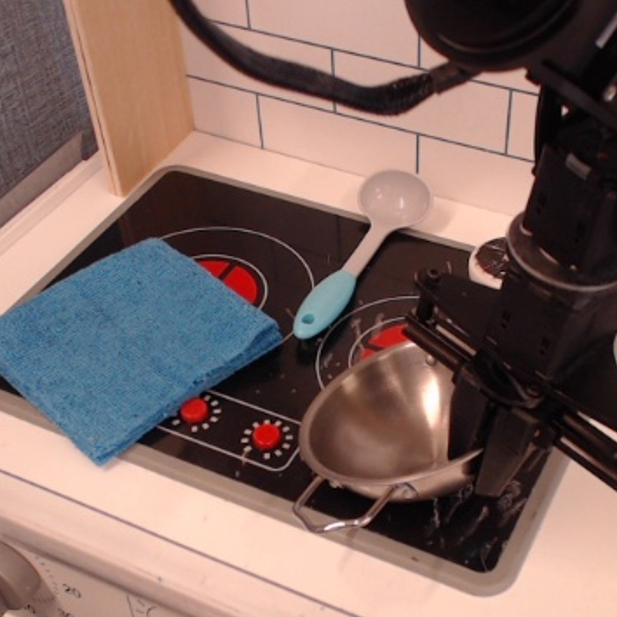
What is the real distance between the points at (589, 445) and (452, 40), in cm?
17.8
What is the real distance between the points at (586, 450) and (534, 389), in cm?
2.9
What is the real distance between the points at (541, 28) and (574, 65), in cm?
3.5
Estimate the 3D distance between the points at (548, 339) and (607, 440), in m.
0.047
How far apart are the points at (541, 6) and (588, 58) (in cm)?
4.2
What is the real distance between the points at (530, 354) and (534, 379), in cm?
0.9
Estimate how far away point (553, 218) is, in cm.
31.6
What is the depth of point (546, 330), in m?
0.338
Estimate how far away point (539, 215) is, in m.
0.320
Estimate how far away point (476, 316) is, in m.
0.368
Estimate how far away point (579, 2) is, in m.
0.209
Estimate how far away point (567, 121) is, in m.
0.319
